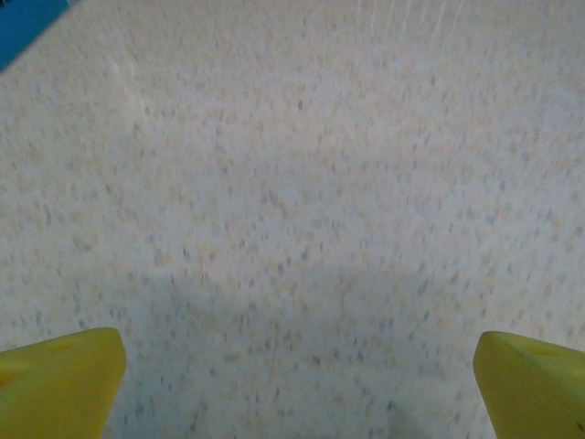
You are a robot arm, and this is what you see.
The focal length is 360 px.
Question: Give me the depth of pixel (313, 141). No need to be exact.
Answer: ~21cm

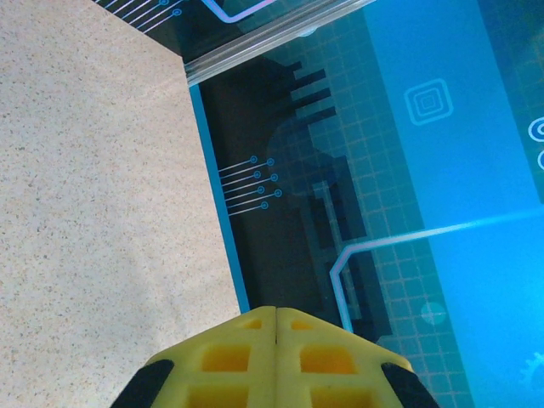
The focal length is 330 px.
Question: Give me the depth of pixel (90, 90). No need to be exact.
Answer: ~50cm

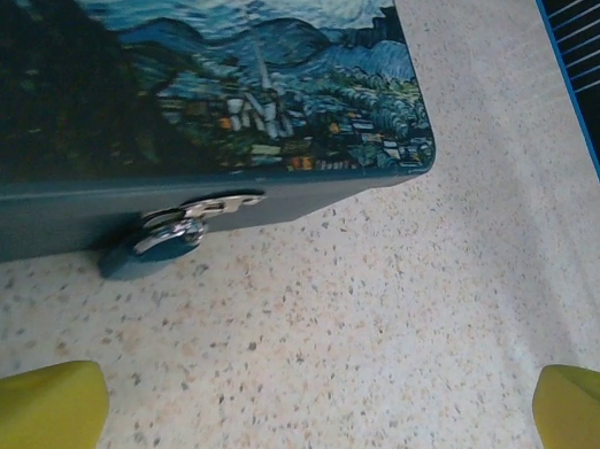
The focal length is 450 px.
Question: Give me the depth of pixel (471, 77). No need to be exact.
Answer: ~37cm

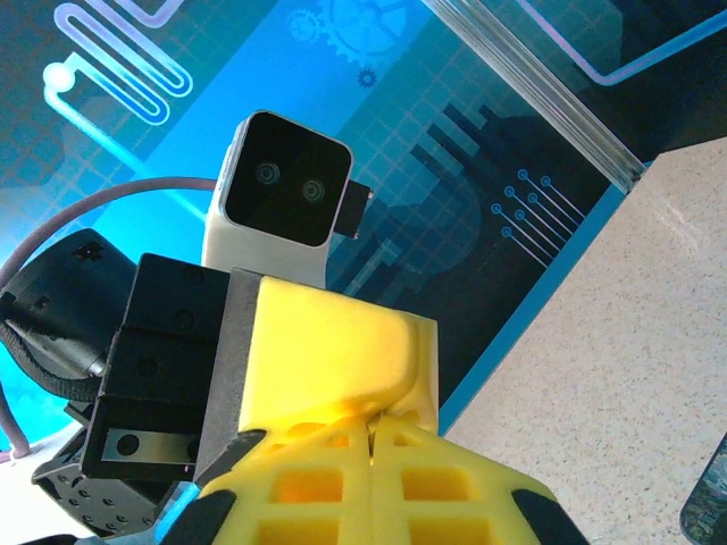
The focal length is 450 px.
Question: Give me the depth of pixel (289, 30). No need to be exact.
Answer: ~68cm

